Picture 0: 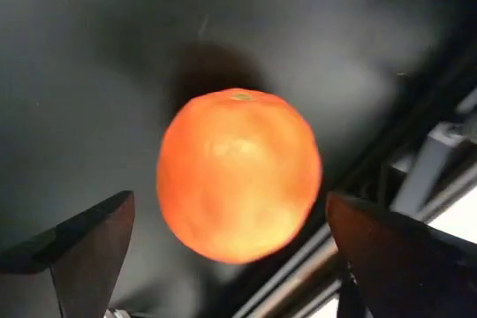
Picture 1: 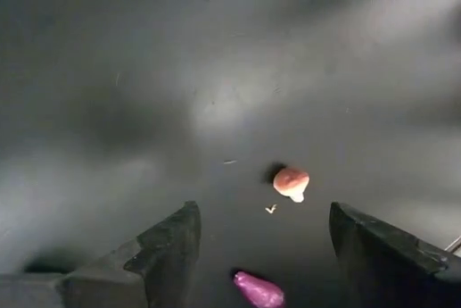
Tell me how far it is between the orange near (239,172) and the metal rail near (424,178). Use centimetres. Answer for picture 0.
The Euclidean distance from the orange near (239,172) to the metal rail near (424,178) measures 13.4 cm.
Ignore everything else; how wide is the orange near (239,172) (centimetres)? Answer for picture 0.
The orange near (239,172) has a width of 6.8 cm.
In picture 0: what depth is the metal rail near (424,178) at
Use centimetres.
The estimated depth of the metal rail near (424,178) from the camera is 16.8 cm.
